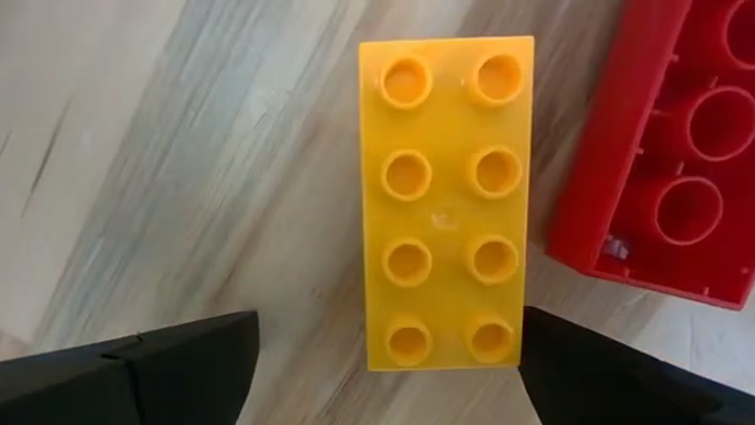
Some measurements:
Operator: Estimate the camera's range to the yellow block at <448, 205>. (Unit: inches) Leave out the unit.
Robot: 3.2
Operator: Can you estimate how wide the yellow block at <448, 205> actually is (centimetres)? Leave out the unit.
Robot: 3.0
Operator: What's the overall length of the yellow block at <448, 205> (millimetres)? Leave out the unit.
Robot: 60
